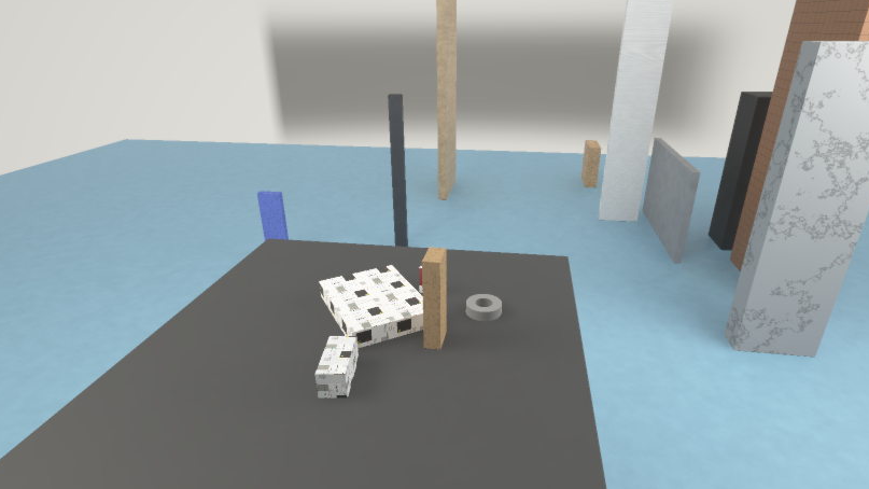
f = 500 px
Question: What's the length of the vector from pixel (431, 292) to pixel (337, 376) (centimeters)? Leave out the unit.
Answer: 18.4

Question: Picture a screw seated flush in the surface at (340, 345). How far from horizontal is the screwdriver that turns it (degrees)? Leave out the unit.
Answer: 90

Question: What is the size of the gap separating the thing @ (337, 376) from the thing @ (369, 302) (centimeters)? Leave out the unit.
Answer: 2.2

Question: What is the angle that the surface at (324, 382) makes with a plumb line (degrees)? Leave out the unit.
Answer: 0

